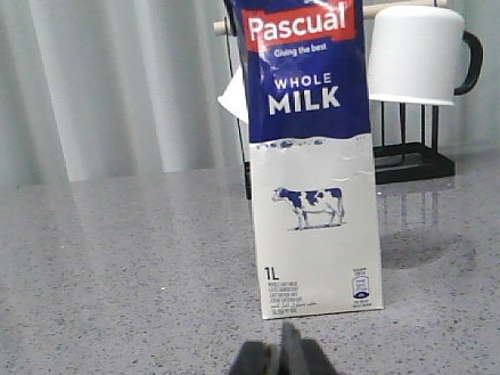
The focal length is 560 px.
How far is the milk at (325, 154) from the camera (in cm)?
29.8
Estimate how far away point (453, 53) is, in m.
0.538
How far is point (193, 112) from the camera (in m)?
0.762
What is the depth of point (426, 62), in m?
0.528
